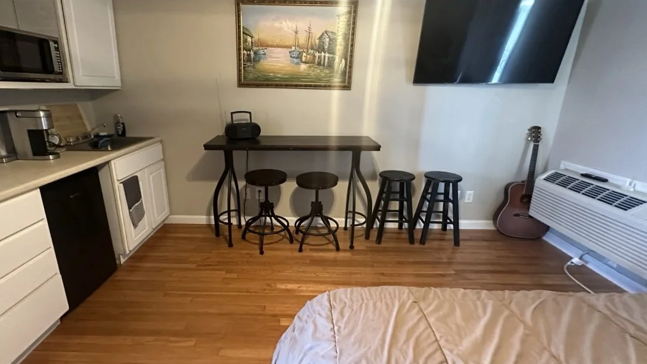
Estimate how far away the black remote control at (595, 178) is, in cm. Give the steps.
Edges: (580, 173), (608, 181)
Real size across the view ≈ 22.2 cm
Size in pixels = √((608 - 580)² + (181 - 173)²) = 29 px
Focal length ≈ 310 px
Distance from the camera = focal length × real size / size in pixels = 310 × 22.2 / 29 = 237.3 cm
